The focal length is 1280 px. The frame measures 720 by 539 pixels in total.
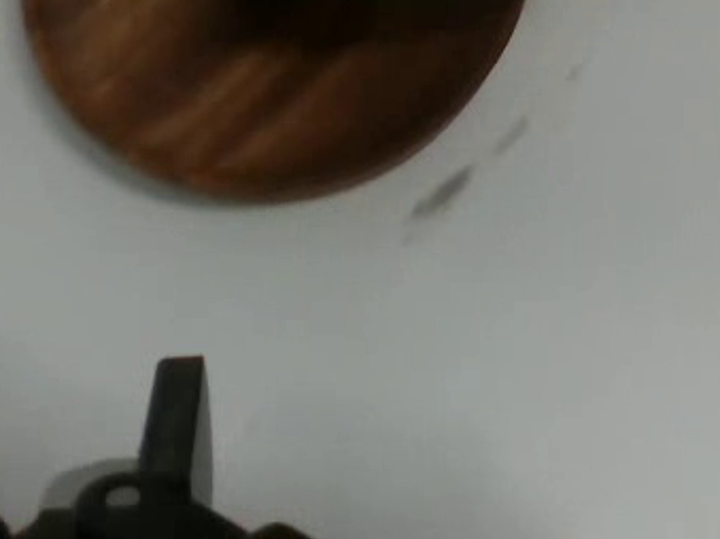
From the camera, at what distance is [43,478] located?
1.084 feet

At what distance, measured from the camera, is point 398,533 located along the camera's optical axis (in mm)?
325

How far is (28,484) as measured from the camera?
33.0cm

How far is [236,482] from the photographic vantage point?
1.080 ft

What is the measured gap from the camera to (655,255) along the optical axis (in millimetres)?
346

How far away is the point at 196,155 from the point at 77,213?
3.7cm

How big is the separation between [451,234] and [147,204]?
8.4 cm

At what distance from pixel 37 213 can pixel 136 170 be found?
30 millimetres

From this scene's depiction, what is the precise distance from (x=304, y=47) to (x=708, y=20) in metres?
0.113

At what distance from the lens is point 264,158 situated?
355 mm

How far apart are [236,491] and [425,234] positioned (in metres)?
0.085

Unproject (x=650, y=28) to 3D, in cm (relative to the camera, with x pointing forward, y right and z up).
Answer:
(36.7, 8.1, 6.8)

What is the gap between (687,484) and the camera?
1.078 feet

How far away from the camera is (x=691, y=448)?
331 millimetres

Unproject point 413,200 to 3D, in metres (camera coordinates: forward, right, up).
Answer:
(0.353, 0.015, 0.019)

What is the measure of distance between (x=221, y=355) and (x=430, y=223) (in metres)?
0.067

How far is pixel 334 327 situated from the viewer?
34.2cm

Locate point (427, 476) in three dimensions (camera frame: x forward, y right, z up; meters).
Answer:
(0.329, 0.017, -0.052)
